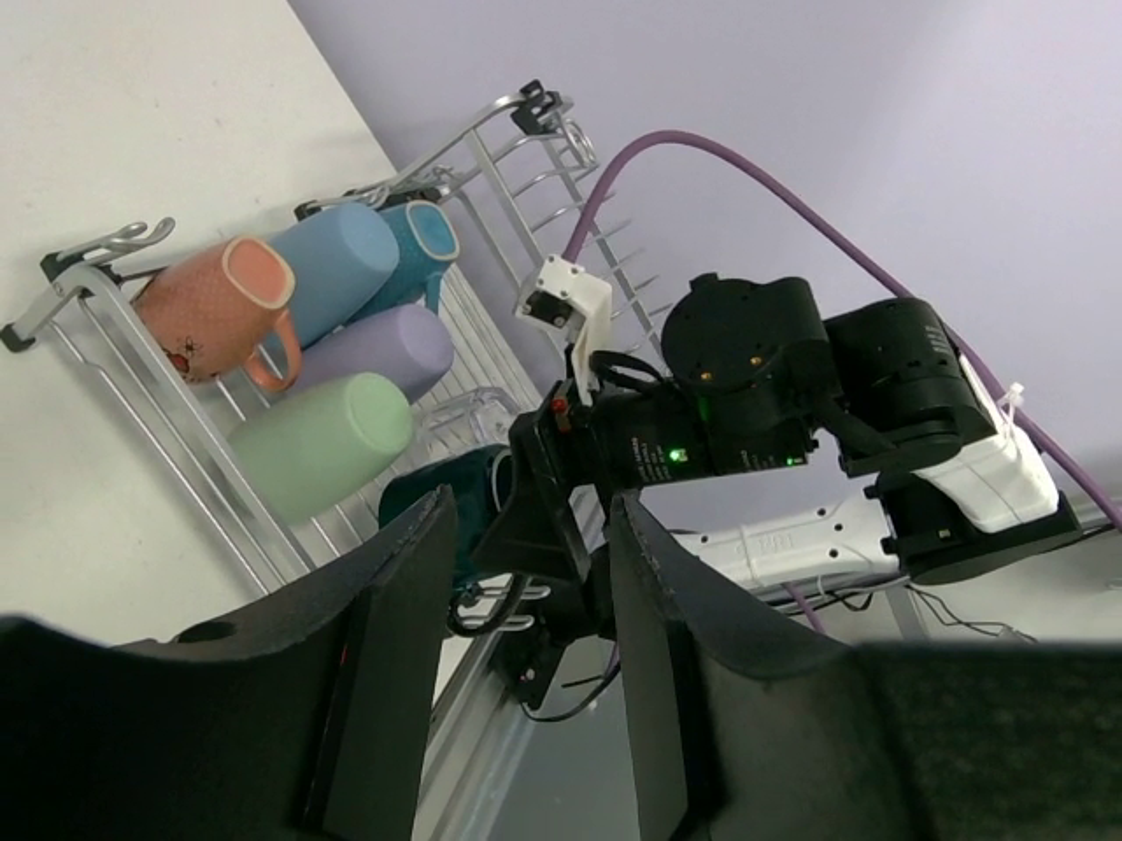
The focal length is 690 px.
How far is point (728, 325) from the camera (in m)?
0.303
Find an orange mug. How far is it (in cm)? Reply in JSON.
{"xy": [213, 305], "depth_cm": 37.9}
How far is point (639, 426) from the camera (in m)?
0.377
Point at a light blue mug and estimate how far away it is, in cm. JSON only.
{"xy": [426, 240], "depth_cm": 51.3}
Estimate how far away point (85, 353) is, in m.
0.426
